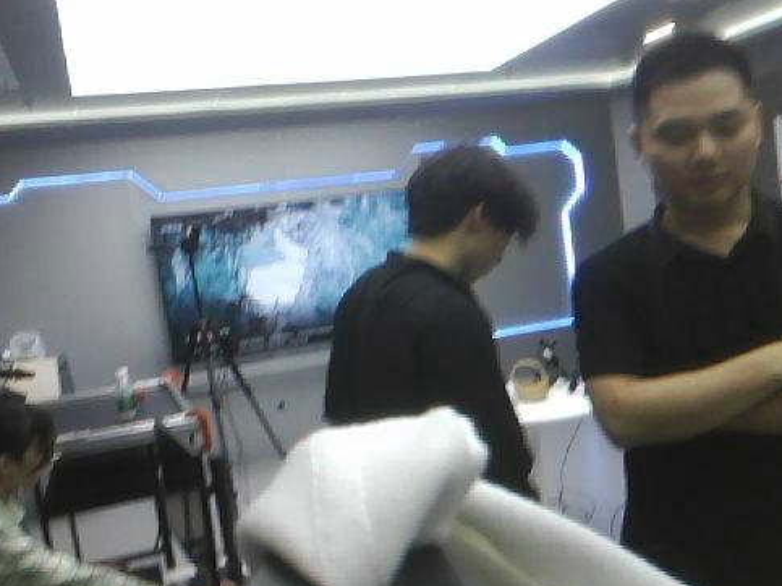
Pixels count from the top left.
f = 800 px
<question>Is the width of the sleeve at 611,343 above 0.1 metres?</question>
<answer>no</answer>
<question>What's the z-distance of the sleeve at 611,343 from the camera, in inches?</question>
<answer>37.3 inches</answer>
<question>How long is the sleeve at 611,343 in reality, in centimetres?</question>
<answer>13.1 centimetres</answer>
